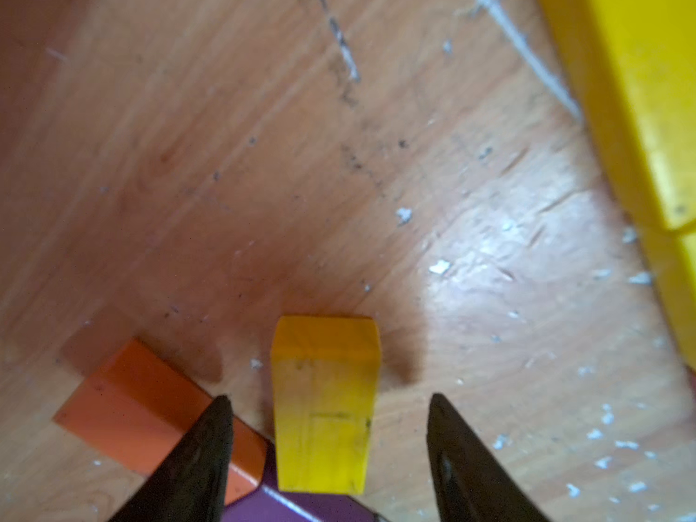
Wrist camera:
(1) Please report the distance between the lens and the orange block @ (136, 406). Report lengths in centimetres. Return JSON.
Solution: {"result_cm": 9.0}
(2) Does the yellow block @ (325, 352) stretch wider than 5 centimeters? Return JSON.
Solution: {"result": false}
